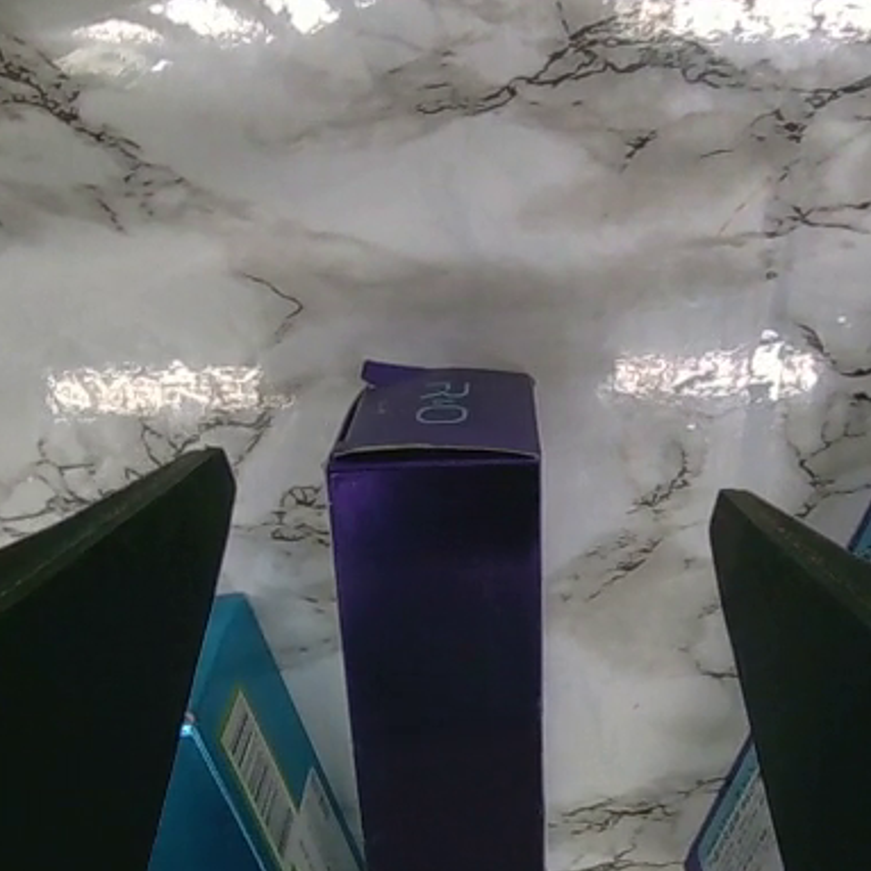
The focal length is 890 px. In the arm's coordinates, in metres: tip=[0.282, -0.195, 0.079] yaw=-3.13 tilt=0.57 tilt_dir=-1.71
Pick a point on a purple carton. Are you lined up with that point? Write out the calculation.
Purple carton: at (435, 455)
Spot straight below the gripper: (456, 474)
Gap right in the image ≈ -0.004 m
Gap up in the image ≈ 0.004 m
Image right, in the arm's axes = (cos(yaw), sin(yaw)) = (cos(-3.13), sin(-3.13)) = (-1.000, -0.012)
Image up, in the arm's axes = (-sin(yaw), cos(yaw)) = (0.012, -1.000)
Move = gap right * image right + gap up * image up = -0.004 * (-1.000, -0.012) + 0.004 * (0.012, -1.000) = (0.004, -0.004) m
New position = tip + move = (0.282, -0.195) + (0.004, -0.004) = (0.286, -0.199) m
Length of the move = sqrt(0.004^2 + (-0.004)^2) = 0.006 m
Lined up (within 0.02 m)? 0.006 < 0.02, so yes
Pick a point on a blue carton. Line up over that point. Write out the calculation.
Blue carton: at (253, 853)
Spot straight below the gripper: (456, 474)
Gap right in the image ≈ -0.046 m
Gap up in the image ≈ -0.089 m
Image right, in the arm's axes = (cos(yaw), sin(yaw)) = (cos(-3.13), sin(-3.13)) = (-1.000, -0.012)
Image up, in the arm's axes = (-sin(yaw), cos(yaw)) = (0.012, -1.000)
Move = gap right * image right + gap up * image up = -0.046 * (-1.000, -0.012) + (-0.089) * (0.012, -1.000) = (0.045, 0.090) m
New position = tip + move = (0.282, -0.195) + (0.045, 0.090) = (0.327, -0.105) m
Length of the move = sqrt(0.045^2 + 0.090^2) = 0.101 m
Lined up to begin with (within 0.02 m)? 0.101 >= 0.02, so no
